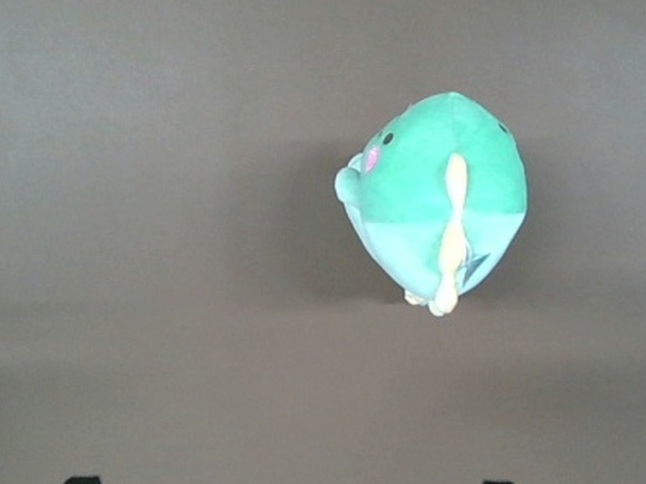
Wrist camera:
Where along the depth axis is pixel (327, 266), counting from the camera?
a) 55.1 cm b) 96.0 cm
a) 55.1 cm

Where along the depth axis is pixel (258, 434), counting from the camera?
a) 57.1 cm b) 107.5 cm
a) 57.1 cm

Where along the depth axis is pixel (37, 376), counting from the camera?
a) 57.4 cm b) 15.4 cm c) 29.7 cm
a) 57.4 cm

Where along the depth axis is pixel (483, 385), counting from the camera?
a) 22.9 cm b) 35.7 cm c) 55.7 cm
c) 55.7 cm

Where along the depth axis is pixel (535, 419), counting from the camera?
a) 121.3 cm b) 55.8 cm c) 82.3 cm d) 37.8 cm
b) 55.8 cm

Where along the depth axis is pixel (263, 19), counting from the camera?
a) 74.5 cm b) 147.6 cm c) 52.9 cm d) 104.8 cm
c) 52.9 cm

